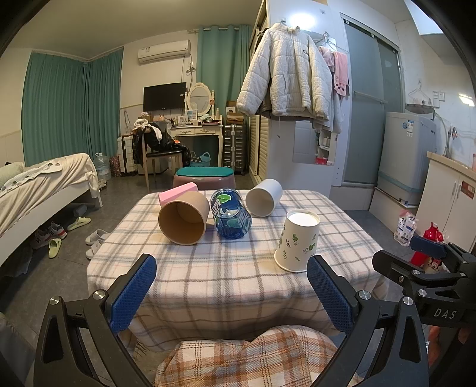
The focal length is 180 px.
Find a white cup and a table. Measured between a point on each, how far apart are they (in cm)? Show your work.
White cup: pixel (264, 197), depth ≈ 41.1 cm
Table: pixel (226, 277), depth ≈ 25.8 cm
Difference in the image plane ≈ 14.8 cm
Depth difference = 41.1 - 25.8 = 15.3 cm
Straight-line distance = √(difference in the image plane² + depth difference²) = √(14.8² + 15.3²) = 21.3 cm
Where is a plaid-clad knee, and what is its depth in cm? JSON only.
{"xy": [247, 357], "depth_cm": 18.0}
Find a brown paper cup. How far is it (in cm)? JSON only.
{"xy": [184, 218], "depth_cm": 39.0}
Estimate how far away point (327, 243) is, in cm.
32.3
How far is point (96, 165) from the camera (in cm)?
223.1
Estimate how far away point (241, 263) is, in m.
0.288
